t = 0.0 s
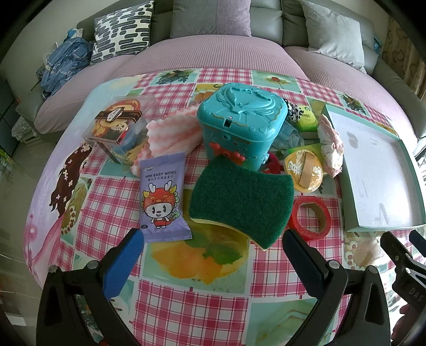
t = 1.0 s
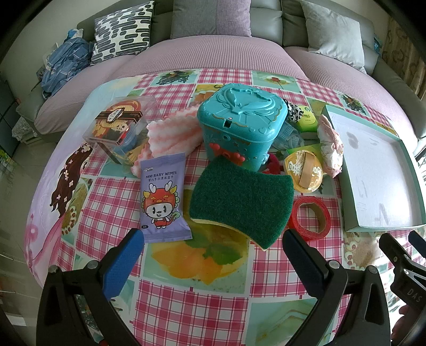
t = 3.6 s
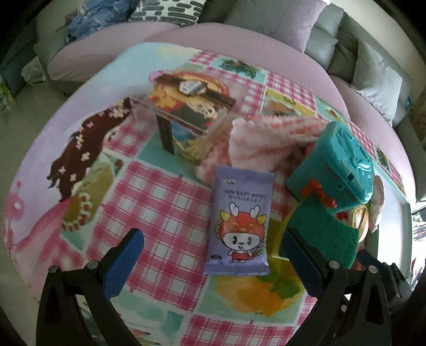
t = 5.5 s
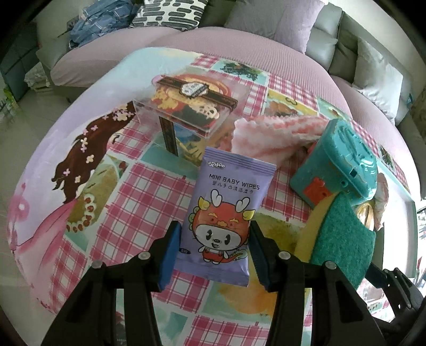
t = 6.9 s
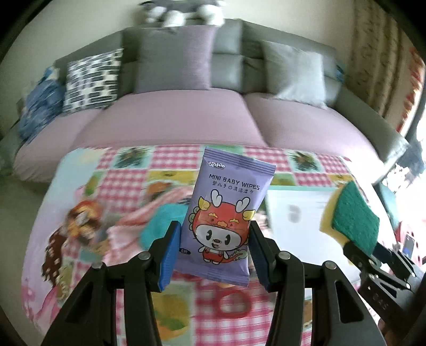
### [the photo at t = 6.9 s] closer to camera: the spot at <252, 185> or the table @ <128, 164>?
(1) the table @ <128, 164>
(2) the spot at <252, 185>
2

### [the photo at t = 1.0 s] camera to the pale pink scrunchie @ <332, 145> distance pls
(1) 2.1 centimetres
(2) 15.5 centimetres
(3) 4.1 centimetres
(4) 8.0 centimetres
2

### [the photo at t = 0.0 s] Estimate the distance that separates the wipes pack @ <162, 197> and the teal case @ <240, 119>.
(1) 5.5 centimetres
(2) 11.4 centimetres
2

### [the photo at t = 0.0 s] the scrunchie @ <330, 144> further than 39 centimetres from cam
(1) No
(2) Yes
1

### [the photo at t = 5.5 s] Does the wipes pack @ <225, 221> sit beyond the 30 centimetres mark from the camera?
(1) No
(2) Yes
1

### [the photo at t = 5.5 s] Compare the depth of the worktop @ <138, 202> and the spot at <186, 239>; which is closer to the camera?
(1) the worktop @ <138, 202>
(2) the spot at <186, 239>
2

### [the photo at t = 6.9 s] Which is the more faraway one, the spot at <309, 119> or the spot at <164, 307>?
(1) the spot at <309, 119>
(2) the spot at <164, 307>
1

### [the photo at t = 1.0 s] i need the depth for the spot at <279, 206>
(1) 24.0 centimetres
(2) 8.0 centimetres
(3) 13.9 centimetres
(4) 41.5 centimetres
3

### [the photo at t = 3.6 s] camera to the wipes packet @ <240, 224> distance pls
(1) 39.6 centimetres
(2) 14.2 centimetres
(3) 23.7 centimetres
2

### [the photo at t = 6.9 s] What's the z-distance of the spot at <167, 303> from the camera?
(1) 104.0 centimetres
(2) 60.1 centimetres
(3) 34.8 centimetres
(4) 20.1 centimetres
4

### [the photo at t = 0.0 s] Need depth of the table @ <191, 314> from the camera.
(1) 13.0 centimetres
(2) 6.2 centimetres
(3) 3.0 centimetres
1

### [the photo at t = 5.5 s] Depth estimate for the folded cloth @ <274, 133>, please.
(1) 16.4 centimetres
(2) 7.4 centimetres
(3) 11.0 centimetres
1

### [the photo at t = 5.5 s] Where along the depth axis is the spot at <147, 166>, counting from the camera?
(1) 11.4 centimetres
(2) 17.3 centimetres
2

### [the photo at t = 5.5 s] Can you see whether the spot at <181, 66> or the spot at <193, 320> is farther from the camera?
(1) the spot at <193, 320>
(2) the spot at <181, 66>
2

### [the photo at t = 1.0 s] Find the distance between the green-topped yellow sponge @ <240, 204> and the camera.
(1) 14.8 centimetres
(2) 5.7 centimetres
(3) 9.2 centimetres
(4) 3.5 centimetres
1

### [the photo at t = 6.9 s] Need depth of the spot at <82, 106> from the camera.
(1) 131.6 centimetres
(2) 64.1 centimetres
2

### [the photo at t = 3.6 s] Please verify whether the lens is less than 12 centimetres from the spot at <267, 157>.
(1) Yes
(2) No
2

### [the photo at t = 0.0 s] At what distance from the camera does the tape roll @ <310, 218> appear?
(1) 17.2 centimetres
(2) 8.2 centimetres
1

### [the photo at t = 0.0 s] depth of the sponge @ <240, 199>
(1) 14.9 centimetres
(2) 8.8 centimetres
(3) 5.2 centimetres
1

